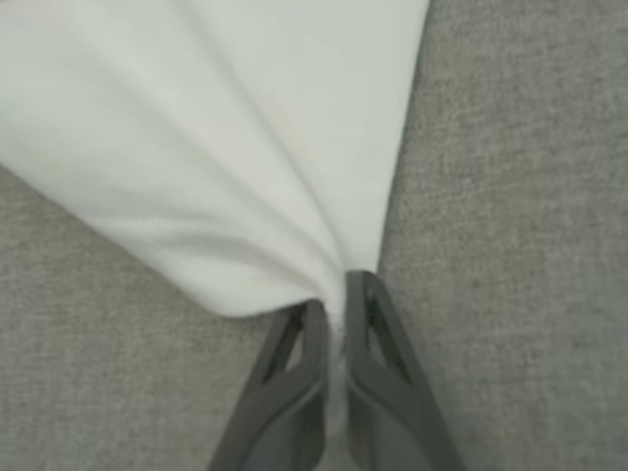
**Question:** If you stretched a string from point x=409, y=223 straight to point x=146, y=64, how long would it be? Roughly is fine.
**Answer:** 61 millimeters

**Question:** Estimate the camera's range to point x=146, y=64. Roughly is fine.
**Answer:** 120 millimeters

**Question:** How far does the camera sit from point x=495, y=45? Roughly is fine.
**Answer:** 108 millimeters

